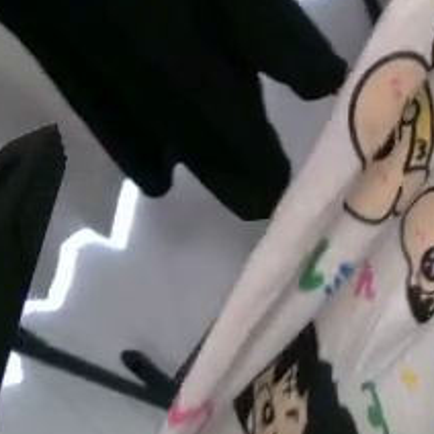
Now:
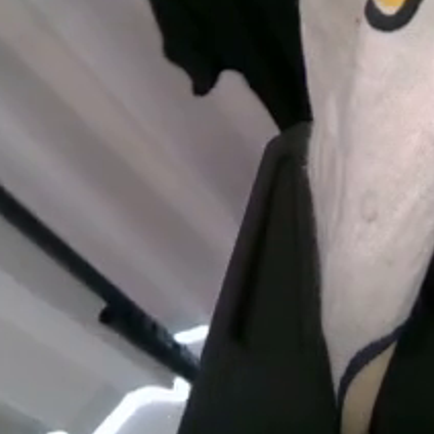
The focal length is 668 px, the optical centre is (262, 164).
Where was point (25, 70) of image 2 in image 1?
out of view
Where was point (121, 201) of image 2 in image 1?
out of view
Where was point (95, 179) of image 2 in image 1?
out of view
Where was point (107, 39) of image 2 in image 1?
out of view
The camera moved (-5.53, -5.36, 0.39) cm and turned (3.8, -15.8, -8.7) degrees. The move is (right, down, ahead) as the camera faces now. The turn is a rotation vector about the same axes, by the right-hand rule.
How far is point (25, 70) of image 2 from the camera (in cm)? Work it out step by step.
Same point in image 1: out of view, so can't triangulate
Estimated depth ≈ 101.7 cm
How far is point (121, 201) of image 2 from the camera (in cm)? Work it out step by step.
Same point in image 1: out of view, so can't triangulate
Estimated depth ≈ 122.2 cm
